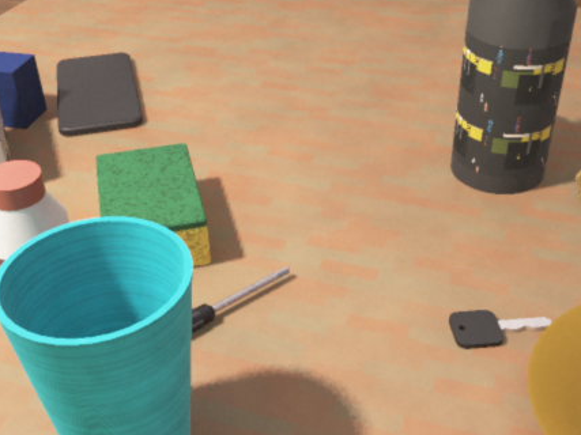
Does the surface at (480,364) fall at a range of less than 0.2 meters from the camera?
No
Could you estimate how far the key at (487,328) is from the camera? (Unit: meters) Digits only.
0.448
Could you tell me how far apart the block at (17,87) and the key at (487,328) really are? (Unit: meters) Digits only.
0.424
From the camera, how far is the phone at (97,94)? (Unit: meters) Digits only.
0.693
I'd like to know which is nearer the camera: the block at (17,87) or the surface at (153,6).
block at (17,87)
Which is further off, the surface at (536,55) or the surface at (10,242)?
surface at (536,55)
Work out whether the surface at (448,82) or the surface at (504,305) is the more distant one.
surface at (448,82)
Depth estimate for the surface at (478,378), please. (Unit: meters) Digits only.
0.421
